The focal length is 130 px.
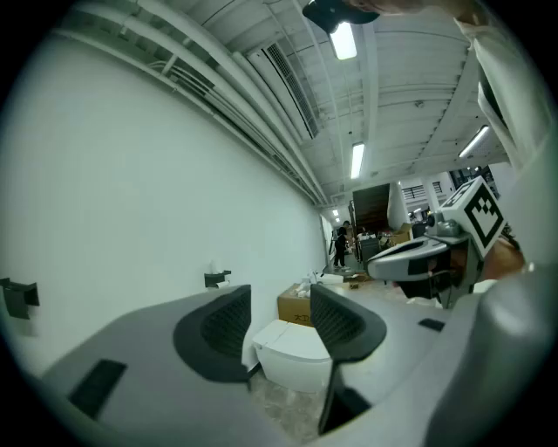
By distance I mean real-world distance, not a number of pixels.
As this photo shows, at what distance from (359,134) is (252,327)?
2.873m

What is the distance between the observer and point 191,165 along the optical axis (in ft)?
2.578

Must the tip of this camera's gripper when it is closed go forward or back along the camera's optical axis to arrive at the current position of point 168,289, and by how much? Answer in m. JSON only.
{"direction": "forward", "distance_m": 0.421}

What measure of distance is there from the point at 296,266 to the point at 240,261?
1232 mm

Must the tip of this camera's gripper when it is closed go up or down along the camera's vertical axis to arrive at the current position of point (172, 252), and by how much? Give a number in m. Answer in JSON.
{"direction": "down", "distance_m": 0.112}

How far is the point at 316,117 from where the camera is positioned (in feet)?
4.708

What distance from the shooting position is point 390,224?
3.844m

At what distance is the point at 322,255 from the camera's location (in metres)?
3.914

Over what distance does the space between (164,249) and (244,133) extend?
1.468m

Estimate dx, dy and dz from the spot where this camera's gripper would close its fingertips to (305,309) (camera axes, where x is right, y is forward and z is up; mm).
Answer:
(257, 1087, -840)

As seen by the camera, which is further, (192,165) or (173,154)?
(192,165)

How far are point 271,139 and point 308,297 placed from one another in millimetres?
1765

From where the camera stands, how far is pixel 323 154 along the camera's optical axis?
2.197 meters

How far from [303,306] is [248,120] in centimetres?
202.2

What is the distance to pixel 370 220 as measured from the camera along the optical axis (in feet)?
13.449

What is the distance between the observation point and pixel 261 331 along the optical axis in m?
0.943

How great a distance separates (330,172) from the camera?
2760 mm

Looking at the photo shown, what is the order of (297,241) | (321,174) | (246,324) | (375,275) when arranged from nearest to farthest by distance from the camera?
(246,324) → (375,275) → (297,241) → (321,174)

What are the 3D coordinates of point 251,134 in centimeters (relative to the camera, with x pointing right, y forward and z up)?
(-32.7, 134.1, 102.8)

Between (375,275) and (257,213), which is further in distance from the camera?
(257,213)

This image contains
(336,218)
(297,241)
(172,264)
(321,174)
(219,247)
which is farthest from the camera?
(336,218)

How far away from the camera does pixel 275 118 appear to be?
1.092 metres

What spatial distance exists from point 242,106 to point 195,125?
1.439 feet

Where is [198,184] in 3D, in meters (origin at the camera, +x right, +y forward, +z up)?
(-0.575, 0.825, 0.268)

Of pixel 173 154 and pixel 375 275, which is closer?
pixel 375 275

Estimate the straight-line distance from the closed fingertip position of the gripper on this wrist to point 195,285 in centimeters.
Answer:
83.3

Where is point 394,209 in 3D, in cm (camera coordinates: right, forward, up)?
(352.5, 328.6, 41.6)
